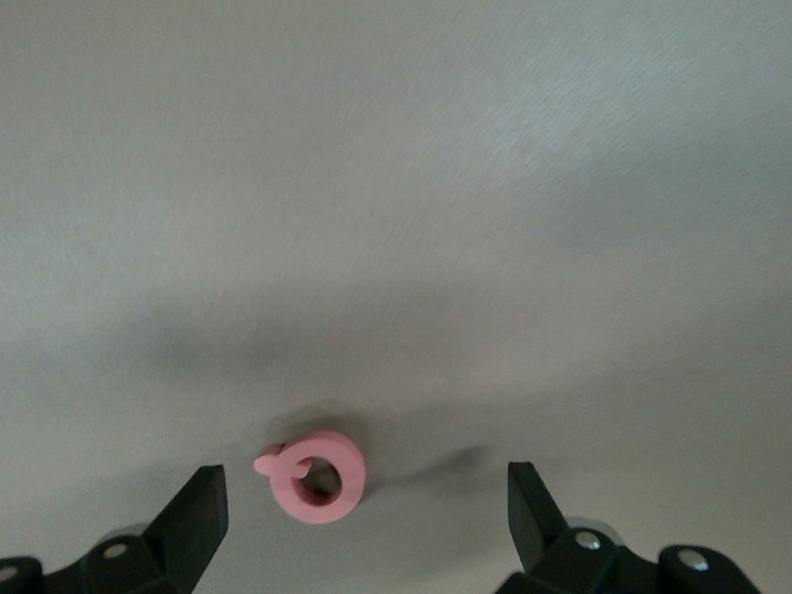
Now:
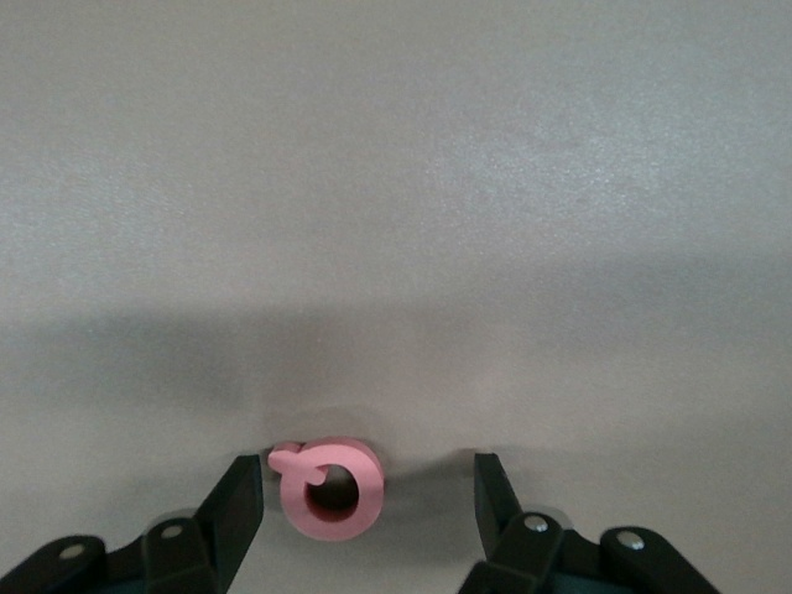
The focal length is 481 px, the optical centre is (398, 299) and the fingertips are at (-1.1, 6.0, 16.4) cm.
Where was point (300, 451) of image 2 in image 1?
[280, 452]
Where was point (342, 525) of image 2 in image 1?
[329, 507]
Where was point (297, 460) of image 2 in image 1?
[277, 461]
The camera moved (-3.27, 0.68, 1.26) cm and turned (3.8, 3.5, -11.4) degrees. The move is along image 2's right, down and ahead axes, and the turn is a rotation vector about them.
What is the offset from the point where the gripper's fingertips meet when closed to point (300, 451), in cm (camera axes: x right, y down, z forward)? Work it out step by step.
Match in image 1: (280, 452)
Lens distortion: small
Corrected for the turn = (280, 452) rotated by (-3.8, -3.5, 11.4) degrees = (213, 460)
Shift in x = 213 - 300 = -87 px
Pixels from centre = 213 - 398 = -185 px
Depth = (focal length * move right - pixels from centre * move ahead) / shift = (481 * (-3.27) - (-185) * 1.26) / (-87) = (-1572.87 - (-233.1)) / (-87) = -1339.77 / (-87) = 15.4 cm
Right of the camera = (x - centre x) * depth / focal length = (300 - 398) * 15.4 / 481 = -3.1 cm
Down from the camera = (y - centre y) * depth / focal length = (451 - 299) * 15.4 / 481 = 4.9 cm
Offset = (right, down, depth) - fingertips = (-3.1, 4.9, 15.4) - (-1.1, 6.0, 16.4) = (-2.0, -1.1, -1.0) cm
Between the fingers? maybe
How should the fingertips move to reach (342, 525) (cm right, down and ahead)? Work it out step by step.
Match in image 1: (329, 507)
Lens distortion: small
Corrected for the turn = (329, 507) rotated by (-3.8, -3.5, 11.4) degrees = (251, 527)
Shift in x = 251 - 342 = -91 px
Pixels from centre = 251 - 398 = -147 px
Depth = (focal length * move right - pixels from centre * move ahead) / shift = (481 * (-3.27) - (-147) * 1.26) / (-91) = (-1572.87 - (-185.22)) / (-91) = -1387.65 / (-91) = 15.2 cm
Right of the camera = (x - centre x) * depth / focal length = (342 - 398) * 15.2 / 481 = -1.8 cm
Down from the camera = (y - centre y) * depth / focal length = (525 - 299) * 15.2 / 481 = 7.1 cm
Offset = (right, down, depth) - fingertips = (-1.8, 7.1, 15.2) - (-1.1, 6.0, 16.4) = (-0.7, 1.1, -1.2) cm
Between the fingers? maybe
